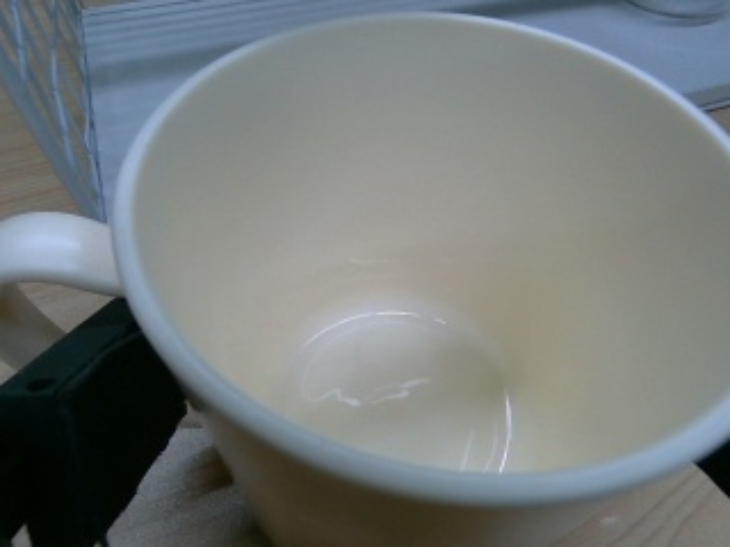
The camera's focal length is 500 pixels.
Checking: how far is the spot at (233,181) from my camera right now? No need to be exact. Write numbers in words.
Nine centimetres

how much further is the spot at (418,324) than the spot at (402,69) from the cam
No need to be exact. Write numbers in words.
Four centimetres

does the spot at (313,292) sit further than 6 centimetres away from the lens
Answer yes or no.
Yes

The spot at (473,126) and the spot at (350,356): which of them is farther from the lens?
The spot at (350,356)

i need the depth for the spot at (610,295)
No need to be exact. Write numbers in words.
Ten centimetres

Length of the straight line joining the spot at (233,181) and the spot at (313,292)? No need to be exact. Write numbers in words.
Four centimetres

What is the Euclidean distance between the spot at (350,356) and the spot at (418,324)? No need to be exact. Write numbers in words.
Two centimetres

